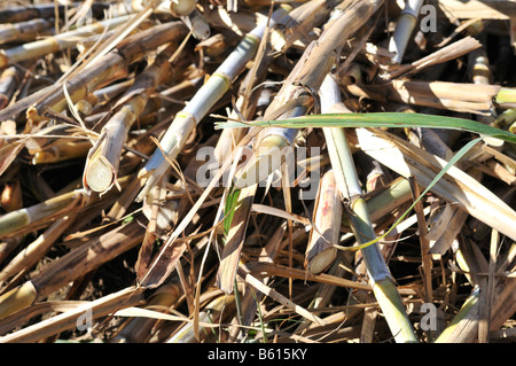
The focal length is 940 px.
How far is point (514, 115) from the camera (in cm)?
122.3
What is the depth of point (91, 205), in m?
1.314
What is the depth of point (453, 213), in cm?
115.3
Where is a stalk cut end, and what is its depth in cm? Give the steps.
Position in the image: (100, 174)
Endpoints: (96, 191), (103, 156)
Size in the image = sqrt((103 - 96)**2 + (191 - 156)**2) = 36 px
Actual size ~ 4.1 cm
Distance from the camera = focal length * actual size / size in the image = 940 * 4.1 / 36 = 107.1 cm
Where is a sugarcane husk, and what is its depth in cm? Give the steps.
Position in the image: (367, 231)
Endpoints: (326, 77), (401, 341)
Size in the image = sqrt((401 - 326)**2 + (341 - 77)**2) = 274 px
Actual size ~ 31.4 cm
Distance from the camera = focal length * actual size / size in the image = 940 * 31.4 / 274 = 107.7 cm
